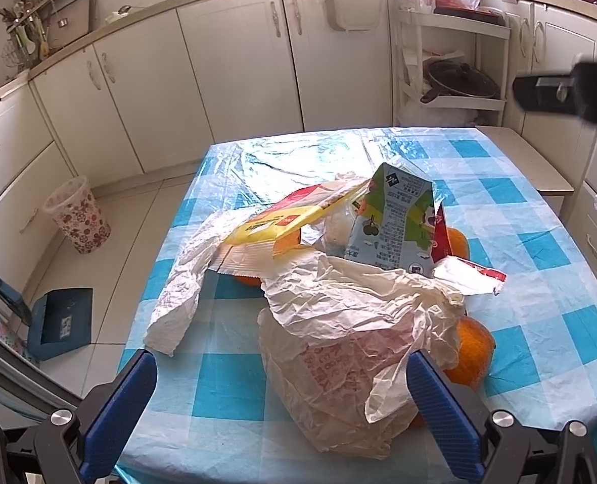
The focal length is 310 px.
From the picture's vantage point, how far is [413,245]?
216 millimetres

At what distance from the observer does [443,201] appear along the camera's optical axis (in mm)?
349

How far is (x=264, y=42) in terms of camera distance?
94.1cm

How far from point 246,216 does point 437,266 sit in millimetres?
192

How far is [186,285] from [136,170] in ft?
4.115

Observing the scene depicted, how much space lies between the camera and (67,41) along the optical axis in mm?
1038

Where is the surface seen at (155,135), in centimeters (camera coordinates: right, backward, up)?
(-59.1, -115.9, 46.2)

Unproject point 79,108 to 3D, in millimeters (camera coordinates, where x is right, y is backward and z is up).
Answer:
(-918, -1002, 597)

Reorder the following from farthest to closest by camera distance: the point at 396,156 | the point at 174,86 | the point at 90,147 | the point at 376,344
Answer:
the point at 90,147
the point at 174,86
the point at 396,156
the point at 376,344

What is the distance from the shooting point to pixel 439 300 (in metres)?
0.159

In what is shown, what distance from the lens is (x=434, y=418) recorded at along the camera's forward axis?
0.265 feet

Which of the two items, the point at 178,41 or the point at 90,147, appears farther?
the point at 90,147

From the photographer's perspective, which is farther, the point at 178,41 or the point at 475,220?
the point at 178,41

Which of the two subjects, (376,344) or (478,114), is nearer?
(376,344)

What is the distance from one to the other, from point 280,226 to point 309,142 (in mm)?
303

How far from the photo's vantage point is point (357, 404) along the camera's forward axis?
0.148 metres

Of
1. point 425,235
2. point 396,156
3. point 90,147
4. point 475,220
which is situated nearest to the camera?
point 425,235

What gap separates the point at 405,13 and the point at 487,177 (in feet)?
2.408

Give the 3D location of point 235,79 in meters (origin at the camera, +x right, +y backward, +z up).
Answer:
(-0.224, -1.039, 0.612)

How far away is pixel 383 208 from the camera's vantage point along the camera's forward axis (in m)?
0.222

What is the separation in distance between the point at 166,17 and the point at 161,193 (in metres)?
0.757

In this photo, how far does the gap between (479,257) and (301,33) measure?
0.999 metres

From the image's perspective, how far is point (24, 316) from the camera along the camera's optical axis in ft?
2.123
